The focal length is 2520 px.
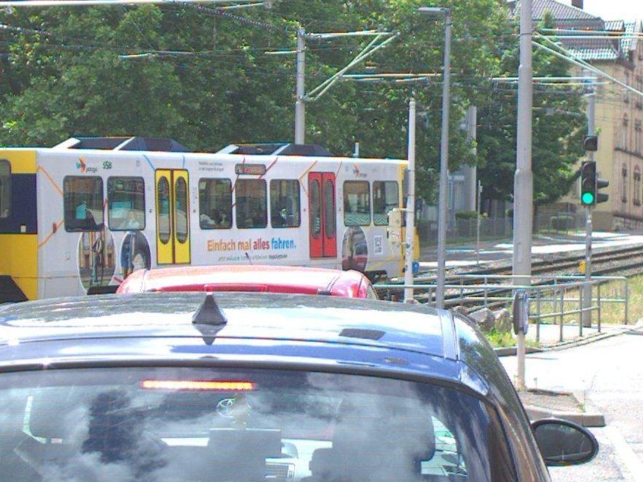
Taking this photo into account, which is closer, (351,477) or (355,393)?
(355,393)

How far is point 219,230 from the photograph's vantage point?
181 feet

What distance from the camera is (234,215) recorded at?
55808 millimetres

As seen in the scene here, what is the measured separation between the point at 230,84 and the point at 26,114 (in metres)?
6.71

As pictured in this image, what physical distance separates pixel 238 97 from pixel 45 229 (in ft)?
86.6

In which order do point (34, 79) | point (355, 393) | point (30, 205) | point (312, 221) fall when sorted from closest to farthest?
point (355, 393), point (30, 205), point (312, 221), point (34, 79)

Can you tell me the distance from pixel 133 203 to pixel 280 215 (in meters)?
6.81

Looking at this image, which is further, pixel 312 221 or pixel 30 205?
pixel 312 221

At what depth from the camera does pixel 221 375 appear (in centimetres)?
485

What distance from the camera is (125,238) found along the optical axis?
5164 centimetres

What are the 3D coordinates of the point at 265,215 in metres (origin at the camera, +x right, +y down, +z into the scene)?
(-1.27, -0.58, 57.12)

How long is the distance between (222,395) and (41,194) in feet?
150

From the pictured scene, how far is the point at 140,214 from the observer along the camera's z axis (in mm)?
52218

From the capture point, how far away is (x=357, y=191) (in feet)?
202

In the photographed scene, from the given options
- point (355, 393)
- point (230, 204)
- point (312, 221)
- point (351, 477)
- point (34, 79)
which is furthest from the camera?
point (34, 79)

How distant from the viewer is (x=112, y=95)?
232 ft

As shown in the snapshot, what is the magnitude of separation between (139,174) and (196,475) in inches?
1864

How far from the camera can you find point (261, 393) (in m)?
4.60

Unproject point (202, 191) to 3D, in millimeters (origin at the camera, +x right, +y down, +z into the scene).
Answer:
(-2594, -1074, 54587)

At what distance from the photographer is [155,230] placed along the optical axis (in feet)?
173

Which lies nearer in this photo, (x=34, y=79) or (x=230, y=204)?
(x=230, y=204)

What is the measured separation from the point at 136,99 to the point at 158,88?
4.20 ft

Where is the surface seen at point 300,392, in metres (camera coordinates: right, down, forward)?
(-0.04, 0.28, 4.59)
